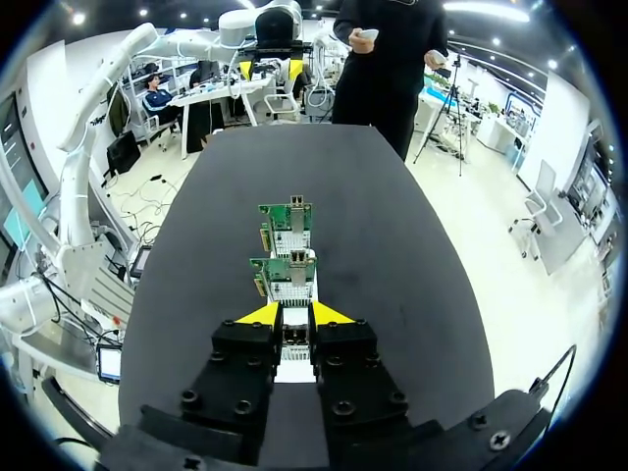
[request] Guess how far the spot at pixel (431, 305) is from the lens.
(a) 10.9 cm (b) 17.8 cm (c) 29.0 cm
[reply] c
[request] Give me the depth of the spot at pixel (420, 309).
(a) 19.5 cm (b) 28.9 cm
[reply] b
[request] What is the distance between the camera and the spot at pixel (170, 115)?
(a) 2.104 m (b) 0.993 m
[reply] a
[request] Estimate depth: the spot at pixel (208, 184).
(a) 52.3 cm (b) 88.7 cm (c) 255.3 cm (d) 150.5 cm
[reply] a
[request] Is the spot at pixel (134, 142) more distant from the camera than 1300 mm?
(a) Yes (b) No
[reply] a
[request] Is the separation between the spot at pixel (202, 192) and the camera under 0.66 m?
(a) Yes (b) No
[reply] a
